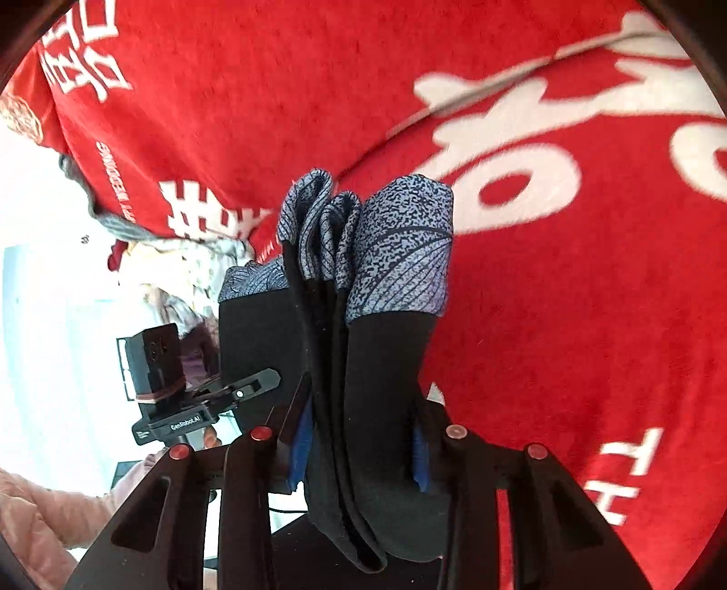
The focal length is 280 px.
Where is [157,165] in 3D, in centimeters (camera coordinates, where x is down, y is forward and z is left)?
(-25.5, 35.0, 35.8)

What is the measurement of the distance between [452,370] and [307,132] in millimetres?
270

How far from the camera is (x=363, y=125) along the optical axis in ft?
0.79

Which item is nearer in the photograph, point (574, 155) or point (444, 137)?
point (574, 155)

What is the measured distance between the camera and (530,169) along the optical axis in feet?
0.48

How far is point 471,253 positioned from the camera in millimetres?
186

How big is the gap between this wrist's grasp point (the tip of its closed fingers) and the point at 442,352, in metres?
0.10

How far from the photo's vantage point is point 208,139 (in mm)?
260

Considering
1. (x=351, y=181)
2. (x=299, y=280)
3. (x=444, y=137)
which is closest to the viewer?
(x=299, y=280)

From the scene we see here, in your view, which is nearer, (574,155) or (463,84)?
(574,155)

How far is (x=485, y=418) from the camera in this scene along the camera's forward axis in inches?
6.62

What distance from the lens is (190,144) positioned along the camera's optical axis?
27.3 cm

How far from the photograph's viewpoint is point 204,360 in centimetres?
97.7

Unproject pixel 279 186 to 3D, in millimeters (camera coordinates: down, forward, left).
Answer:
(-190, 390, 123)

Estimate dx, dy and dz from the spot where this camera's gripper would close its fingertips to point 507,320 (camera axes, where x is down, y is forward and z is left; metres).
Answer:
(-0.030, 0.032, -0.094)

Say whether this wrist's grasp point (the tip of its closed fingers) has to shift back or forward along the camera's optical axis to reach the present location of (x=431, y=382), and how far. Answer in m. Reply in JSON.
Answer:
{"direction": "forward", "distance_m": 0.077}

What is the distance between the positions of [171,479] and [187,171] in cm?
50.3

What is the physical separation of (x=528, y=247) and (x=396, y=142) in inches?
7.56

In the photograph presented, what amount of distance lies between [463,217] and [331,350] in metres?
0.15

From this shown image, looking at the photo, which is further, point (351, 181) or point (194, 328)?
point (194, 328)

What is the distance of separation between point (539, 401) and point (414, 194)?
0.452ft

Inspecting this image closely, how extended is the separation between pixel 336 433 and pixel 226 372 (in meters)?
0.12

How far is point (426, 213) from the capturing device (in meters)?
0.10

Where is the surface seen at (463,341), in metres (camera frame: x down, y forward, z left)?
(0.022, 0.187, -0.073)

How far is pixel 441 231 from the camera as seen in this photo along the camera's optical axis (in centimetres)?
10.2

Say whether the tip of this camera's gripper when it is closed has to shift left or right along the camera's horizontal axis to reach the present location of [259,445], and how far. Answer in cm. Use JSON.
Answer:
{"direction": "left", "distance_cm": 3.1}

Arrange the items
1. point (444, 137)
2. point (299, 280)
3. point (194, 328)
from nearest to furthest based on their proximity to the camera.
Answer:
1. point (299, 280)
2. point (444, 137)
3. point (194, 328)
